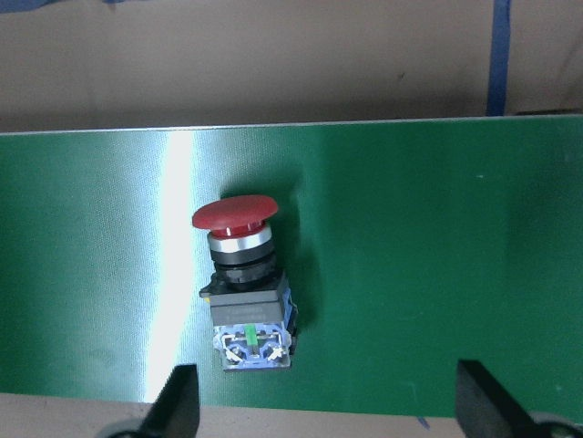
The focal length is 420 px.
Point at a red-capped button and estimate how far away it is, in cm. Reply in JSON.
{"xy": [235, 216], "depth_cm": 17.7}
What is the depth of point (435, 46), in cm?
24.7
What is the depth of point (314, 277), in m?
0.214
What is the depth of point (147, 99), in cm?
27.4
